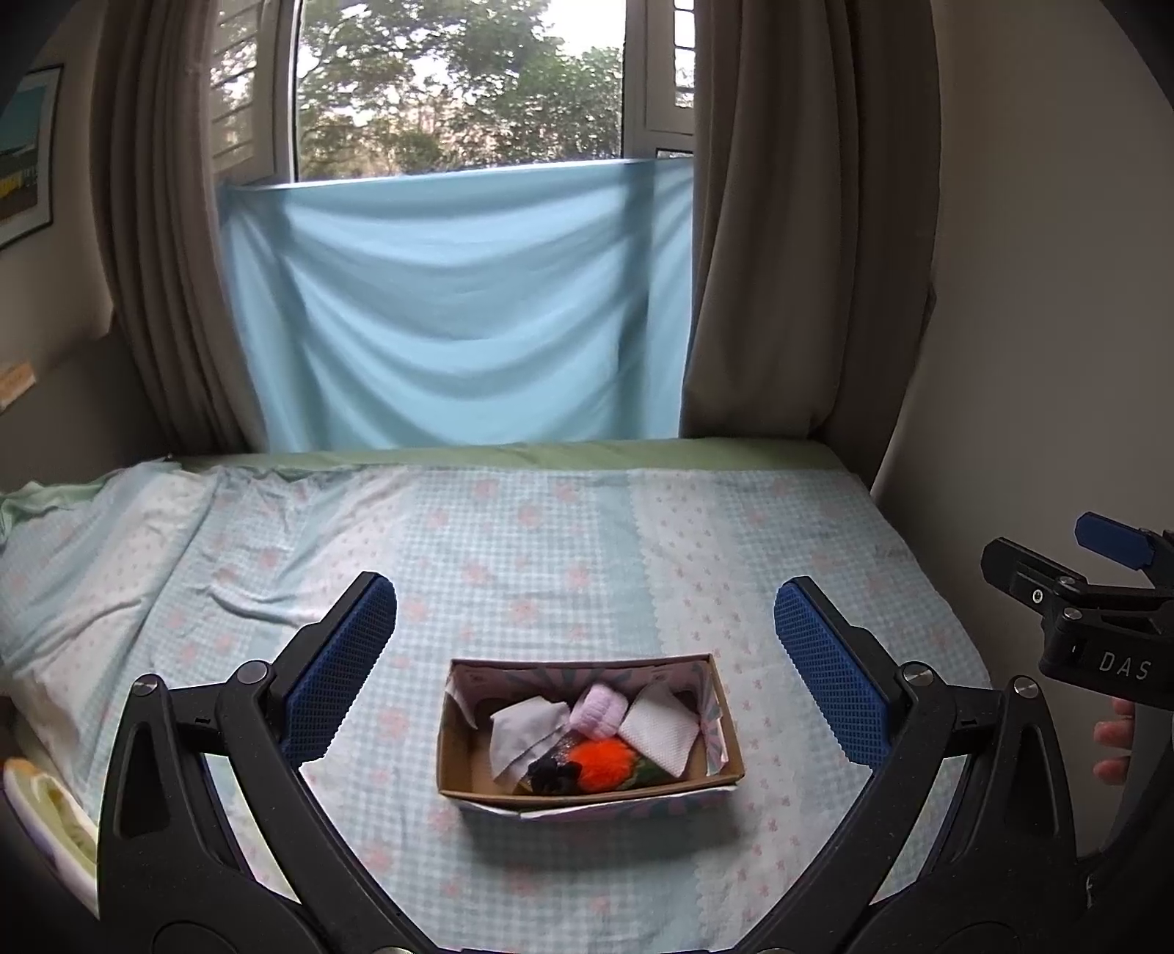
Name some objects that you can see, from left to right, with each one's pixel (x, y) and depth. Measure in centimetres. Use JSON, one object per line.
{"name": "cardboard box", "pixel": [475, 689], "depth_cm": 49.4}
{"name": "white folded cloth", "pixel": [523, 732], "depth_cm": 42.0}
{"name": "black hair clip", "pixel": [547, 776], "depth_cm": 37.0}
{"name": "light blue cloth", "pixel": [552, 302], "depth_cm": 104.6}
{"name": "pink rolled cloth", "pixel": [599, 712], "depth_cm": 44.1}
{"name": "orange fluffy object", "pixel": [605, 764], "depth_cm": 39.6}
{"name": "white folded cloth", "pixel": [657, 725], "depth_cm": 45.4}
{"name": "brown curtain", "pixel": [818, 121], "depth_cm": 59.0}

